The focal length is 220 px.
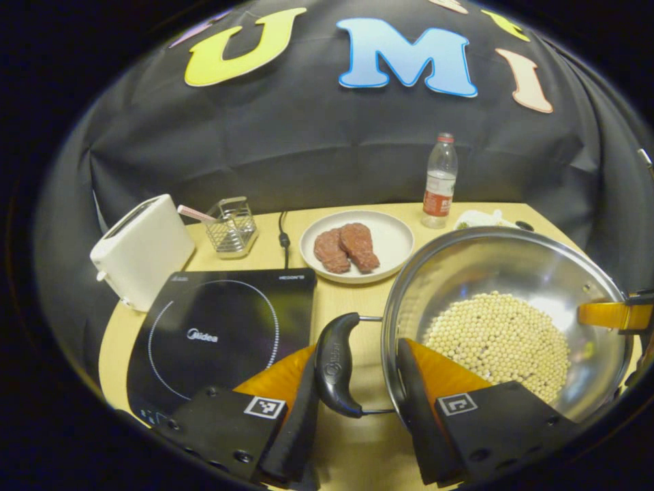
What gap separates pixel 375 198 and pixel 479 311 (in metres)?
0.426

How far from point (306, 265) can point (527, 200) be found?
74.6cm

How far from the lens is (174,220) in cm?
39.3

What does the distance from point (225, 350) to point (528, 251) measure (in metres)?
0.377

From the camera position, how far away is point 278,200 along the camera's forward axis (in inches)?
22.10

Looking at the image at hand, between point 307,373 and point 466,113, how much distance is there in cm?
63.8

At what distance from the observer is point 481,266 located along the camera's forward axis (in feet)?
0.664

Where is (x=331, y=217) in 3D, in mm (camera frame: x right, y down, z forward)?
(9, -69, 467)

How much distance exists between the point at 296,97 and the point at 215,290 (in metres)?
0.467

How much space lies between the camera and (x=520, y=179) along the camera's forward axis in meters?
0.442

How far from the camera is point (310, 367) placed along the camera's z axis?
0.107m

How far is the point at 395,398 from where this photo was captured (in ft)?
0.282

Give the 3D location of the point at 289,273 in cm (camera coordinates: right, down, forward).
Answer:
(-5.2, 4.4, 29.8)

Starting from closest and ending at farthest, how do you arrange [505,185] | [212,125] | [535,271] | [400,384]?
1. [400,384]
2. [535,271]
3. [212,125]
4. [505,185]

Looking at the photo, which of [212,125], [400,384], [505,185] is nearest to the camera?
[400,384]

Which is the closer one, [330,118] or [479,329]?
[479,329]

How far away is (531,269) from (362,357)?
0.812ft

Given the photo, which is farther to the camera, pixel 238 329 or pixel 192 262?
pixel 192 262

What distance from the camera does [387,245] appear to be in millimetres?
405

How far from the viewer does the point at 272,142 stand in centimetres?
45.3

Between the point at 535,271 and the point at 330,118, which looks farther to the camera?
the point at 330,118

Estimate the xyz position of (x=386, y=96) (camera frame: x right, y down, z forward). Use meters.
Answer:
(0.119, -0.387, 0.370)

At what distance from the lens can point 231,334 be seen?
216 millimetres
